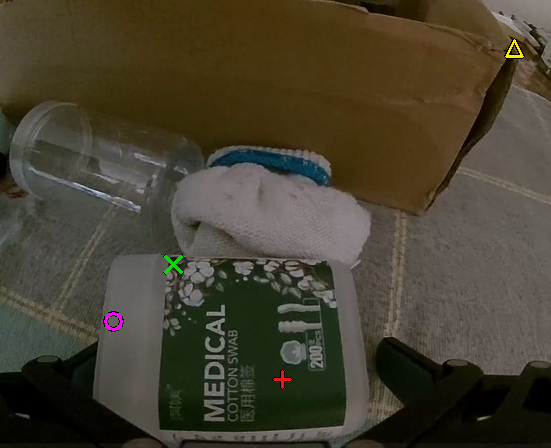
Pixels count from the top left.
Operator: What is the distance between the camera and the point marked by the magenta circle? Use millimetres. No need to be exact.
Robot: 108 mm
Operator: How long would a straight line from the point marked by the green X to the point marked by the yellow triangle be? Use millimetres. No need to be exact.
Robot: 149 mm
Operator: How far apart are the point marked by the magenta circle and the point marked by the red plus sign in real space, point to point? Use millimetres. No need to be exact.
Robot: 55 mm
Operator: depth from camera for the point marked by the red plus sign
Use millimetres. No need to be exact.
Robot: 102 mm
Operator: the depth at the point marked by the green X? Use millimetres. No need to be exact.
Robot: 121 mm
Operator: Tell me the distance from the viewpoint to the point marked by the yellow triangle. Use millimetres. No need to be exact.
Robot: 113 mm
